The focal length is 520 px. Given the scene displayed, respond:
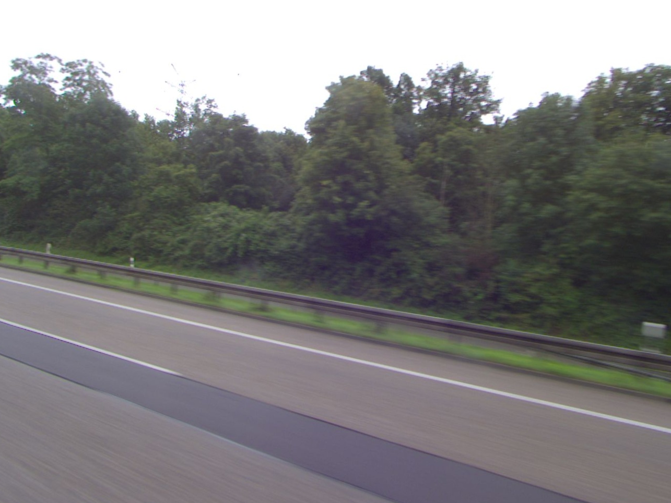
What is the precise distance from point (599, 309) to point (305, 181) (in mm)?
17866

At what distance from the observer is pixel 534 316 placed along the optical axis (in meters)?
28.3

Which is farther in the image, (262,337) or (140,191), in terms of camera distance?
(140,191)

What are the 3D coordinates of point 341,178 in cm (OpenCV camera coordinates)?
(38, -421, 3107)

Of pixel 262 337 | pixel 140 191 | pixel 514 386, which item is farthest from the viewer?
pixel 140 191

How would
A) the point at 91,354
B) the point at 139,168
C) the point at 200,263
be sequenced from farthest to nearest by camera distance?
the point at 139,168, the point at 200,263, the point at 91,354

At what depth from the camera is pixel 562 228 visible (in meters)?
31.1

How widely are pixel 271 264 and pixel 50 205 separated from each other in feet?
80.3

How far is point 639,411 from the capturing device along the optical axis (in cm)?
803

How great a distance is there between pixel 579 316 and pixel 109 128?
36333mm

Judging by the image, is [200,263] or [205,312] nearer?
[205,312]

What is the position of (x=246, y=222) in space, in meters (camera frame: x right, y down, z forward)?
(-6.21, -1.95, 36.28)

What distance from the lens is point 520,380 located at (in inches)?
382

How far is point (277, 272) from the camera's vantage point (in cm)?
3483

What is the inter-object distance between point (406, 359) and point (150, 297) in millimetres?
9931

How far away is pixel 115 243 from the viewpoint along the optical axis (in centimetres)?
4021

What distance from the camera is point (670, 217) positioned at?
76.6ft

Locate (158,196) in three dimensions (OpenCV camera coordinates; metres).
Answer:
(-14.04, -4.18, 41.27)

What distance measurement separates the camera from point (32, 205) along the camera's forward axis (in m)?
45.6

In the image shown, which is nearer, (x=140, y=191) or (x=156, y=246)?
(x=156, y=246)

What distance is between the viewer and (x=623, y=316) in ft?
85.4

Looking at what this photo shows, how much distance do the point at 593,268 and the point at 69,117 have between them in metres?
39.1

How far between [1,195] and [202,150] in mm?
18722
